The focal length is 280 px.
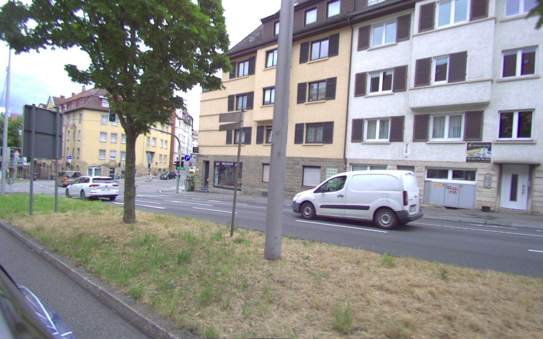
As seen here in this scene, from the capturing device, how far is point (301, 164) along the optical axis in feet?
68.7

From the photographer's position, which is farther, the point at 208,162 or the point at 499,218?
the point at 208,162

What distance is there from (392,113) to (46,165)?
3087 inches

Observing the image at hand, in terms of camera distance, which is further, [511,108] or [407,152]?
[407,152]

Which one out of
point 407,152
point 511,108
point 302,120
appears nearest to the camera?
point 511,108

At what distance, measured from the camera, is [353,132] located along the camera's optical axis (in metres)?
18.4

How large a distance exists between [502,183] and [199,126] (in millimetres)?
24603

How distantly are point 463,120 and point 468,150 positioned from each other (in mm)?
1601

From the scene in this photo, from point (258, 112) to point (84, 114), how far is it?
4383cm

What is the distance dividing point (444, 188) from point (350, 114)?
12.0 meters

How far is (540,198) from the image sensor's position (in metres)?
12.7

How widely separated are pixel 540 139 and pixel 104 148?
59080 millimetres

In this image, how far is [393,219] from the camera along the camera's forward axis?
321 inches

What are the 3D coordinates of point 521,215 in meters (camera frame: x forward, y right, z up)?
(12.39, 11.18, -2.00)

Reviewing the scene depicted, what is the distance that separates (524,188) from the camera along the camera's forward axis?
1338cm

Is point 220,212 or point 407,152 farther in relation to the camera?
point 407,152

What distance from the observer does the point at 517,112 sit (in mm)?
13486

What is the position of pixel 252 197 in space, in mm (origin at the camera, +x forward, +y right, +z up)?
(23160, -1238, -2272)

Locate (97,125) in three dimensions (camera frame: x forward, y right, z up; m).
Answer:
(52.66, -31.61, 7.76)

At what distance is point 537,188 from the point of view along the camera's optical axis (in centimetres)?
1281

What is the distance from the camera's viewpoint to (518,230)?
30.4 feet

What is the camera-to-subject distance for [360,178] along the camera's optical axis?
29.6ft

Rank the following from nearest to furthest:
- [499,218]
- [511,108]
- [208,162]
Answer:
[499,218], [511,108], [208,162]
